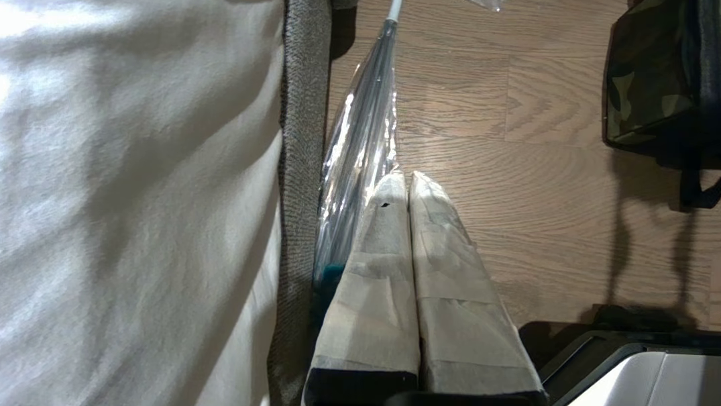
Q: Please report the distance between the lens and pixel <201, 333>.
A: 0.179 m.
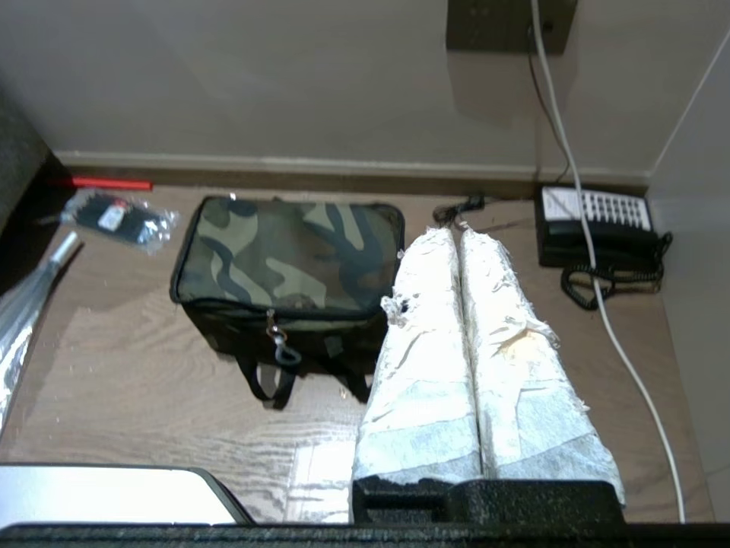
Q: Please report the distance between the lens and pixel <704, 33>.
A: 0.639 m.
